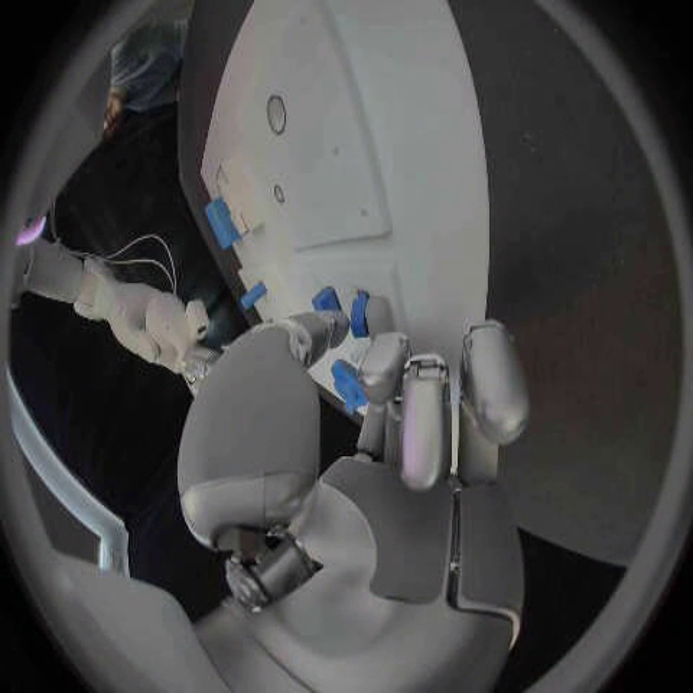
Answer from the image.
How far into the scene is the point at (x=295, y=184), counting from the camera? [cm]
approximately 11.4 centimeters
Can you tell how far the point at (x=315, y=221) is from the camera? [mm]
approximately 123 millimeters
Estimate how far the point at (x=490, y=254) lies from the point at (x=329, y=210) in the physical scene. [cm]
approximately 9.1 centimeters
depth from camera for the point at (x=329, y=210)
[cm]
approximately 10.9 centimeters
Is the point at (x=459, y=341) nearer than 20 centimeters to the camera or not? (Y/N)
Y
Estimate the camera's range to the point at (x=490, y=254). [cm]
approximately 6.9 centimeters
